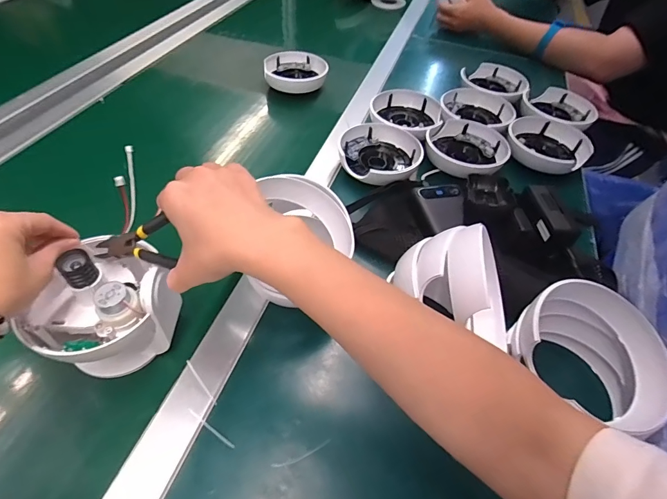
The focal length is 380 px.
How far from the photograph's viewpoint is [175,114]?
2.304ft

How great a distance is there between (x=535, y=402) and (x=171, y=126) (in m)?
0.71

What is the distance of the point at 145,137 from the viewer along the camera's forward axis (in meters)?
0.67

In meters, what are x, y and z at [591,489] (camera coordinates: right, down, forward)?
(0.118, 0.110, 0.183)

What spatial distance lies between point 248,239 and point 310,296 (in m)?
0.05

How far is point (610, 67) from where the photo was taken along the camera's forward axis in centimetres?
76.7

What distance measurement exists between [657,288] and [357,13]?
3.539ft

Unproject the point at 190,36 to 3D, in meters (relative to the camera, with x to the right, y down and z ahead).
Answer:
(-0.323, -0.481, 0.835)

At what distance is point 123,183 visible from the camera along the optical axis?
1.085 feet

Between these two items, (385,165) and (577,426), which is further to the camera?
(385,165)

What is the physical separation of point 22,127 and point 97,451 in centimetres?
53.2

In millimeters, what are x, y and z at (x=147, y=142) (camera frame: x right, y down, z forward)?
(-339, -195, 673)

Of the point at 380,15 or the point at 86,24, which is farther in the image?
the point at 86,24

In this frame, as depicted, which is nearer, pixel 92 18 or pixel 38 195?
pixel 38 195

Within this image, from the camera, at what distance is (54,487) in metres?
0.29

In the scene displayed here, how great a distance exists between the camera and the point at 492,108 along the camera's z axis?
66.2cm

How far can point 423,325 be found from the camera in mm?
226

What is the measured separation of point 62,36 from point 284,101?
126.1cm

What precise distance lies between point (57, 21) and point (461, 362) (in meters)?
1.79

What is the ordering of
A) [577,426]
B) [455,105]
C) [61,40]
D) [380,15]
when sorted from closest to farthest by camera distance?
[577,426], [455,105], [380,15], [61,40]

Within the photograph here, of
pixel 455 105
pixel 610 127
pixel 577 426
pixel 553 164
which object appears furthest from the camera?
pixel 610 127

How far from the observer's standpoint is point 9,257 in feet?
0.81

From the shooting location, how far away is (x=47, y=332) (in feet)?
0.97
